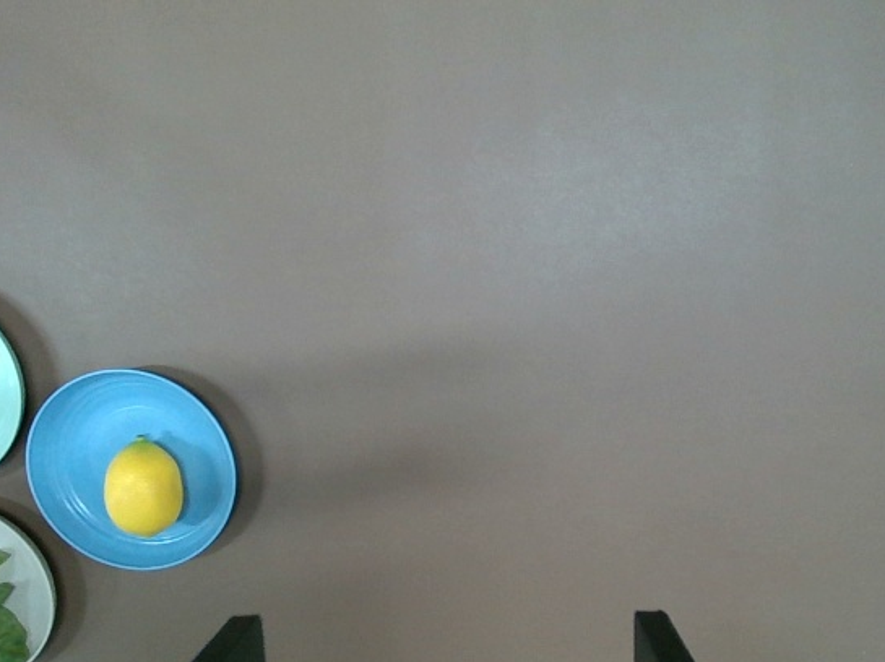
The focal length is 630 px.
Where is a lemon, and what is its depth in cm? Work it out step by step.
Position in the image: (143, 490)
Opposite edges: (112, 459), (174, 521)
Apparent size = √((174 − 112)² + (521 − 459)²) = 88 px
Physical size ≈ 7.8 cm
Depth = focal length × physical size ÷ apparent size = 630 × 7.8 ÷ 88 = 55.8 cm
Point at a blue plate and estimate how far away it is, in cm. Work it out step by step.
Position in the image: (104, 409)
Opposite edges: (28, 469), (234, 469)
Apparent size = 234 − 28 = 206 px
Physical size ≈ 20.1 cm
Depth = focal length × physical size ÷ apparent size = 630 × 20.1 ÷ 206 = 61.5 cm
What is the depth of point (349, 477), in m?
0.61
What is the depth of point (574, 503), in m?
0.61
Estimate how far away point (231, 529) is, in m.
0.63
